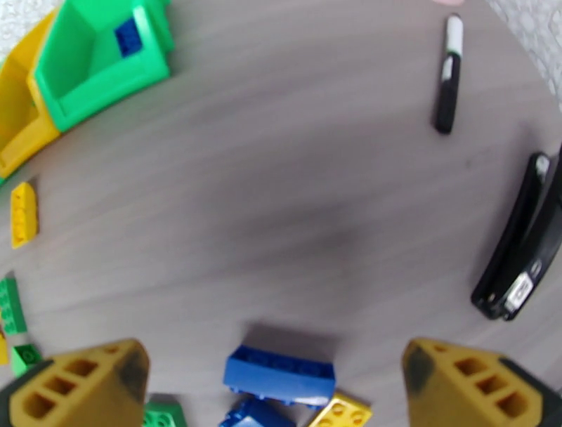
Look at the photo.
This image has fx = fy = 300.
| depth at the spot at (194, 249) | 0.194 metres |
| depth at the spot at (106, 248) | 0.204 metres |
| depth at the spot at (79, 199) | 0.216 metres |
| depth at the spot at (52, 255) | 0.212 metres |
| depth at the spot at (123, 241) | 0.203 metres |
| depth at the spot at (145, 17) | 0.159 metres |
